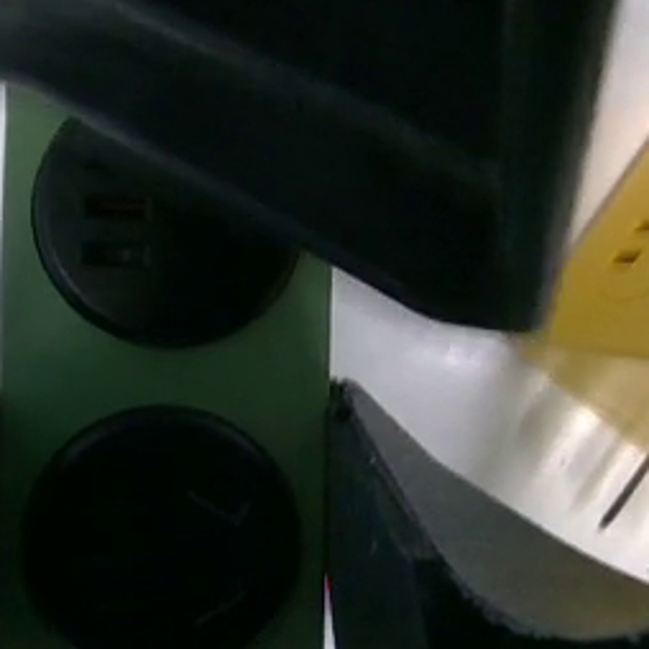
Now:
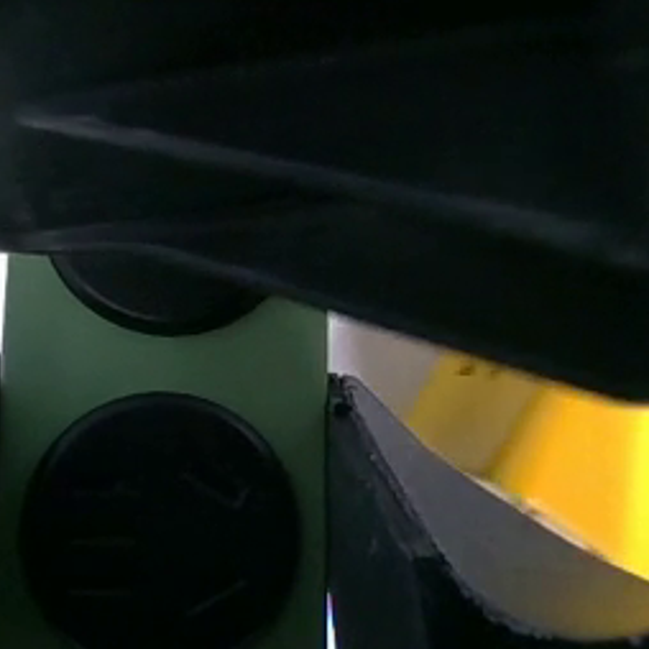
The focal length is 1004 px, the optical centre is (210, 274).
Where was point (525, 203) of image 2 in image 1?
moved
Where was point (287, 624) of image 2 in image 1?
moved
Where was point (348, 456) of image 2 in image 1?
on the gripper
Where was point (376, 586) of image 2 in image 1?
on the gripper
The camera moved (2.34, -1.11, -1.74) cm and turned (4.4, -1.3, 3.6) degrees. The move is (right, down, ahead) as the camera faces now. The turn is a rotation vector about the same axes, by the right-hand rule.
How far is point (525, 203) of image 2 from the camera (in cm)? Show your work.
Same point in image 1: it moved, so can't triangulate
Depth by eye ~ 5.8 cm
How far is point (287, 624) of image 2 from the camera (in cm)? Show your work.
Same point in image 1: it moved, so can't triangulate
Depth by eye ~ 13.5 cm
